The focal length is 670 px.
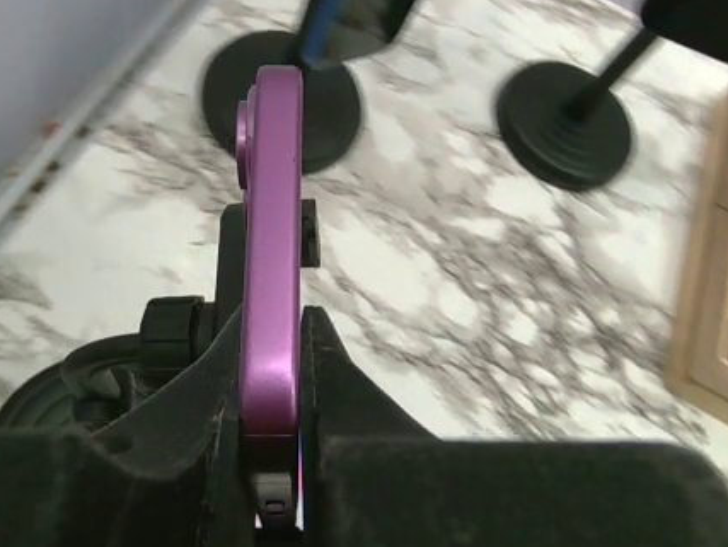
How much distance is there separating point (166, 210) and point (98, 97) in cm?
10.1

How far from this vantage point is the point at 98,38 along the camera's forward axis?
42.8 cm

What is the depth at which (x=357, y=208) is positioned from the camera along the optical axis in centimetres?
43.5

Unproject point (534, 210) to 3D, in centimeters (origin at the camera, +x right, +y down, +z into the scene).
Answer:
(11.9, -4.5, 47.9)

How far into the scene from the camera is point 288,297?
9.7 centimetres

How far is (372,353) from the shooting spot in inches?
15.64

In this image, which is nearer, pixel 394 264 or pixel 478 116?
pixel 394 264

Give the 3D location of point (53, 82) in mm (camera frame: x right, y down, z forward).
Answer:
(-196, -120, 400)

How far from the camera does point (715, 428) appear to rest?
450 millimetres

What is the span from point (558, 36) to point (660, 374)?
0.949ft

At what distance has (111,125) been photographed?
0.405 meters

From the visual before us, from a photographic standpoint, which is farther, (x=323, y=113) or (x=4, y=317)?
(x=323, y=113)

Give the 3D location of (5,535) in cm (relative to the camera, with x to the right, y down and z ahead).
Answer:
(-1.7, 1.2, 3.1)

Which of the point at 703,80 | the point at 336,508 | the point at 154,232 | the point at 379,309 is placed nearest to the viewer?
the point at 336,508

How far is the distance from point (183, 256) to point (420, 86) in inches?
8.86

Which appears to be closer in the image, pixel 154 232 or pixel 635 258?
pixel 154 232

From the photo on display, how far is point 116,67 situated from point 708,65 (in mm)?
507

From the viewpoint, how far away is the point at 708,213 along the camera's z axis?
0.500 meters

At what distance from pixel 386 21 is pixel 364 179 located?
0.441 feet

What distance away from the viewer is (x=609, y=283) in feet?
1.548

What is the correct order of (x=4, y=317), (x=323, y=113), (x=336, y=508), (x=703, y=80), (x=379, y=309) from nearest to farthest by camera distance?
(x=336, y=508) → (x=4, y=317) → (x=379, y=309) → (x=323, y=113) → (x=703, y=80)

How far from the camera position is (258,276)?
0.319ft

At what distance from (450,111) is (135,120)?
0.226 metres
